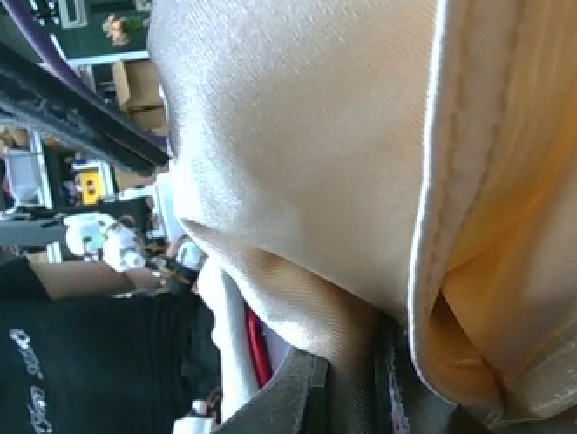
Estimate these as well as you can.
distance from camera to the napkin @ 316,70?
=> roughly 10.6 cm
Let me know the depth of the spot at pixel 128,394.
=> roughly 115.4 cm
With the spot at pixel 541,183 as zero, what's the depth of the spot at pixel 140,300?
=> roughly 111.0 cm
When you look at this picture and think about how far things are from the camera, which would you say is nearer, the spot at pixel 457,316 or the spot at pixel 75,180?
=> the spot at pixel 457,316
How far off is the spot at pixel 288,257 from whoever took this picture?
=> roughly 12.9 cm
please estimate depth for the spot at pixel 138,431
=> roughly 116.6 cm
